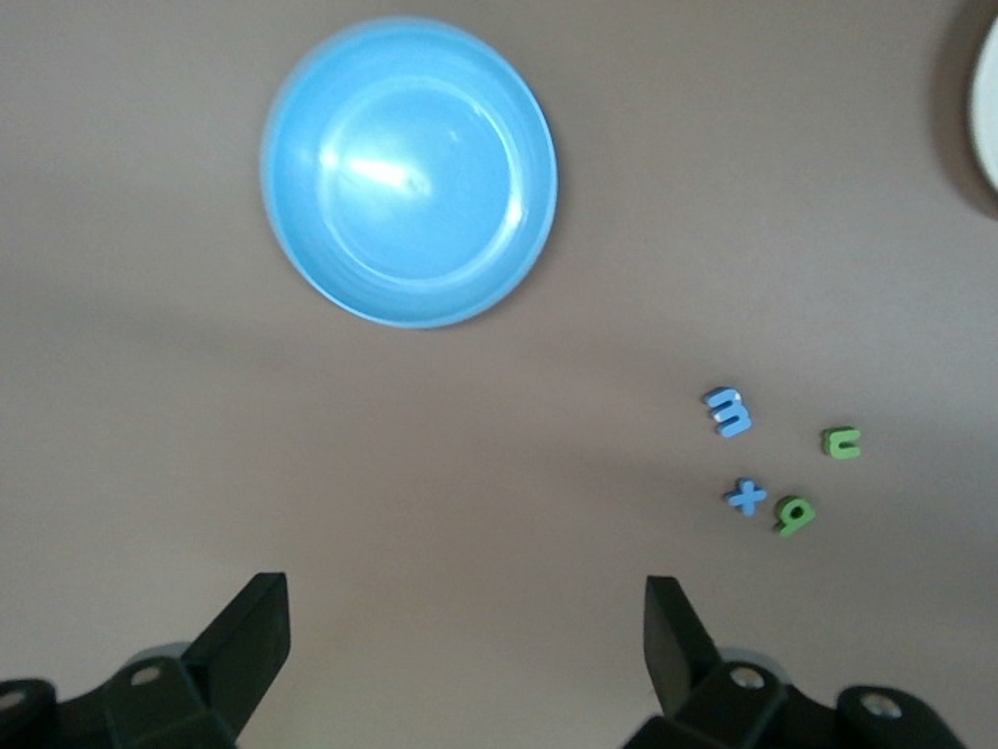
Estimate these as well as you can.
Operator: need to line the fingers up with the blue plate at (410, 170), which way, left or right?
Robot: Left.
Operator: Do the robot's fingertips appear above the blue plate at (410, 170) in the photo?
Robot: No.
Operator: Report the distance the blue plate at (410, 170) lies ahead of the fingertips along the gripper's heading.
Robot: Roughly 279 mm.
